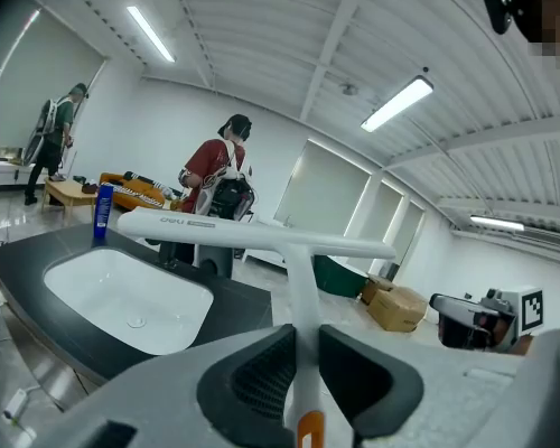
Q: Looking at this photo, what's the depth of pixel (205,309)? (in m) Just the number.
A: 0.428
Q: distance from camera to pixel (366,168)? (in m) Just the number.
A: 3.417
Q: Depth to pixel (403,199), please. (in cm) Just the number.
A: 354.9
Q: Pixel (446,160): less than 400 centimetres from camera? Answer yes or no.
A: yes
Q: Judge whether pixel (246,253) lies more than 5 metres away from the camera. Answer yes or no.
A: no
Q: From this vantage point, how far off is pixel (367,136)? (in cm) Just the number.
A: 276.4
